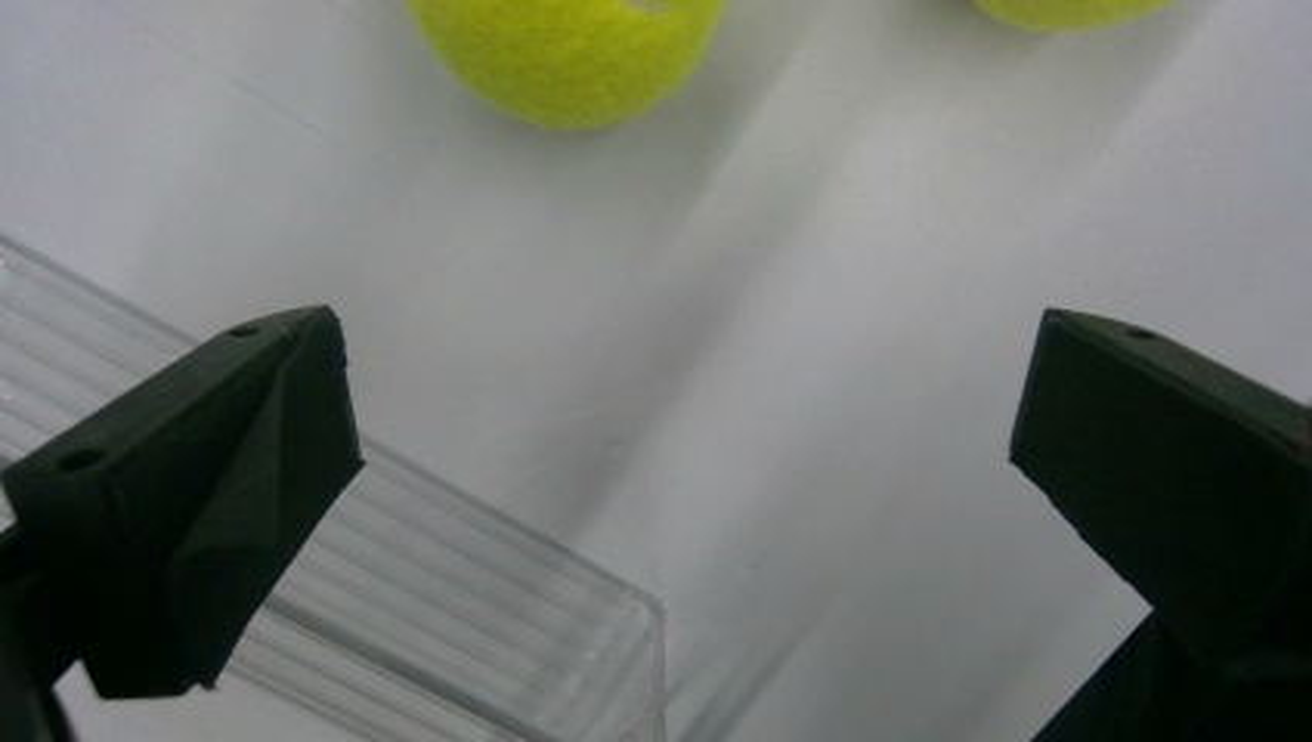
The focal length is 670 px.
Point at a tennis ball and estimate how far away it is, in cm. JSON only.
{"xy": [570, 63], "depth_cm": 12.2}
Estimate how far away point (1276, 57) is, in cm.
16.5
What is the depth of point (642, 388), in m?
0.189
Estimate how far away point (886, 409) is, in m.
0.189
